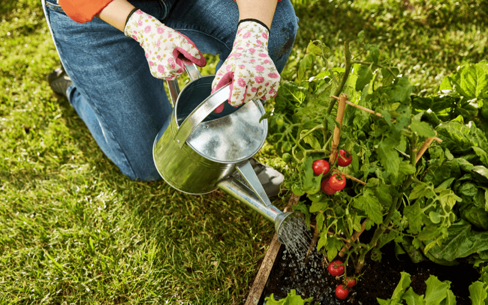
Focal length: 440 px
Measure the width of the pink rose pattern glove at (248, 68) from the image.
11 centimetres
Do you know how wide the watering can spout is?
5 centimetres
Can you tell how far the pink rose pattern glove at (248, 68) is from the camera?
82 centimetres
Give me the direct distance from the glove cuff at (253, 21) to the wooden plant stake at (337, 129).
33 centimetres
